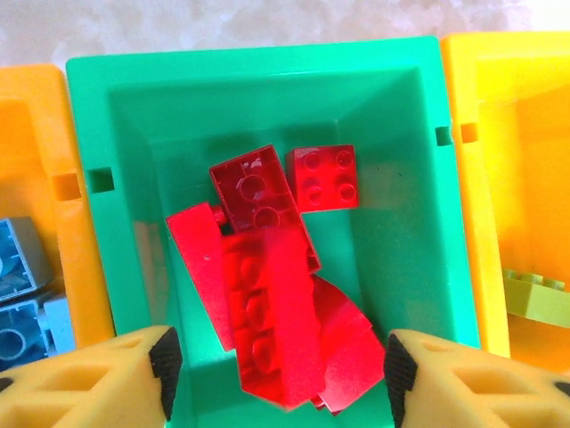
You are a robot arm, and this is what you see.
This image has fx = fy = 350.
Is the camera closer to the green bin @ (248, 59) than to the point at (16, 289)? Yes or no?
yes
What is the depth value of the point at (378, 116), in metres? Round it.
Maybe 0.15 m.
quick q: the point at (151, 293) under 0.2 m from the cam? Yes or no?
yes
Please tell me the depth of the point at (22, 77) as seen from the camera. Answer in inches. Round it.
It's about 4 in away.
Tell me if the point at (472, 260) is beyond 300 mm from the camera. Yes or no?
no
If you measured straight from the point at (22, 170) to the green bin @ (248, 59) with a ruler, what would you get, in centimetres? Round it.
Roughly 13 cm in a straight line.
